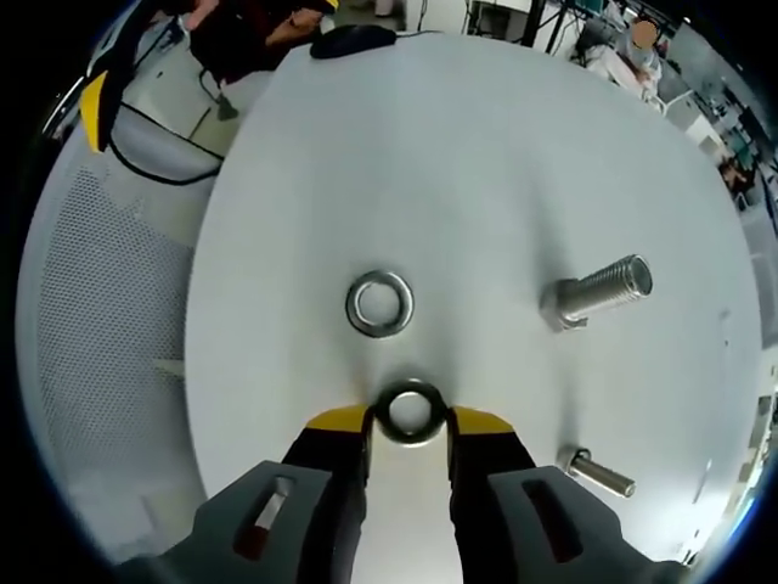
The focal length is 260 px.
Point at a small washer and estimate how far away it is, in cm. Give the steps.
Pixel: (373, 329)
Edge pixels: (345, 304), (413, 304)
Size in pixels = 413 − 345 = 68 px
Actual size ≈ 3.6 cm
Distance = focal length × actual size ÷ size in pixels = 260 × 3.6 ÷ 68 = 13.8 cm
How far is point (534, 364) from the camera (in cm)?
12.5
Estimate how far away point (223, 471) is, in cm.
11.0
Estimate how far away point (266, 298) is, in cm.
13.6
